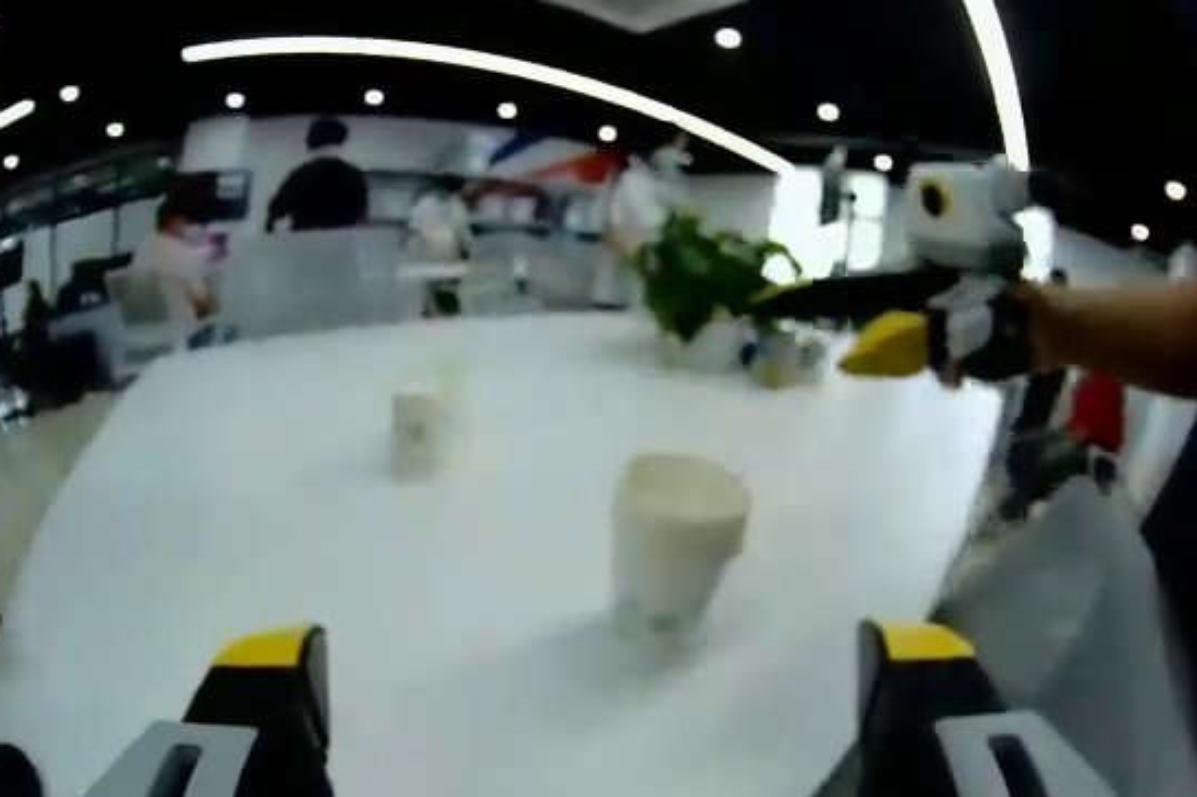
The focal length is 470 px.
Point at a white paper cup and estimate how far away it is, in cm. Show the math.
Pixel: (679, 506)
Edge pixels: (613, 546), (741, 546)
Size in the image = 741 - 613 = 128 px
Real size ≈ 6.5 cm
Depth = focal length * real size / size in the image = 470 * 6.5 / 128 = 23.9 cm
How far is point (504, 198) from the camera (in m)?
4.998
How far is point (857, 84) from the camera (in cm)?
272.4
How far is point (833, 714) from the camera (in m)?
0.201
